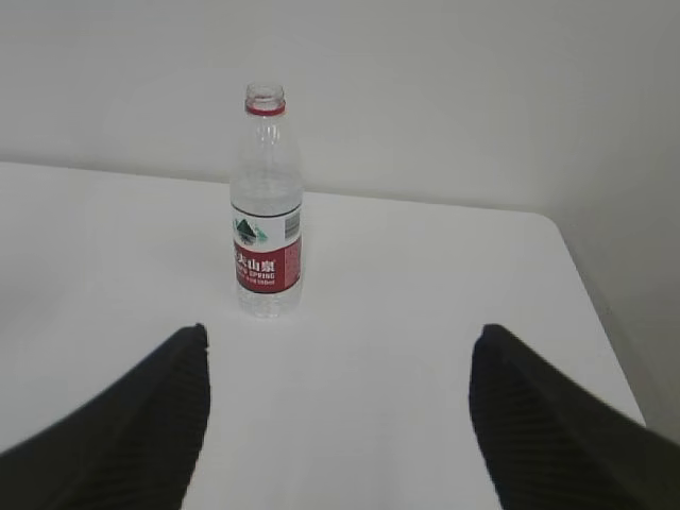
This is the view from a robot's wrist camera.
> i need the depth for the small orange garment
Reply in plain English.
The camera can't see the small orange garment from here.
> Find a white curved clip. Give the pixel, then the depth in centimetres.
The camera can't see the white curved clip from here.
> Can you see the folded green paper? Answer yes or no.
No.
> Point to a bottle.
x=265, y=211
